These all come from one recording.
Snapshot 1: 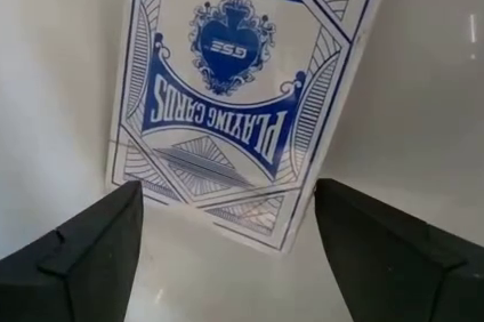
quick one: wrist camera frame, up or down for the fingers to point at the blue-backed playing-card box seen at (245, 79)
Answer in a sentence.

Going by the hand-eye camera, the hand must shift toward the blue-backed playing-card box seen at (245, 79) up.

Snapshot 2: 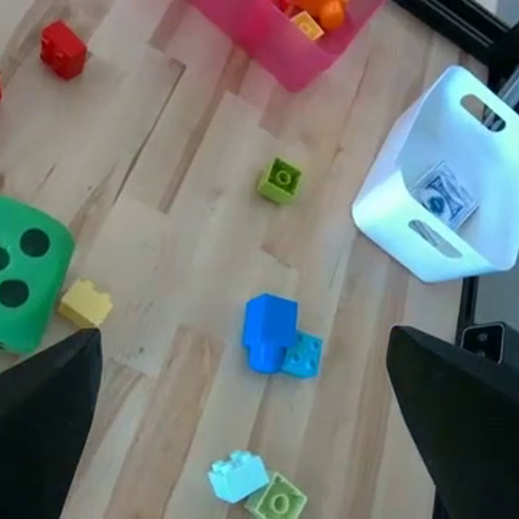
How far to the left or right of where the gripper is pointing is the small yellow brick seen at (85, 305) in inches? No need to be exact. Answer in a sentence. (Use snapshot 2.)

Taken left-right from the claw, the small yellow brick seen at (85, 305) is located 4 inches to the left.

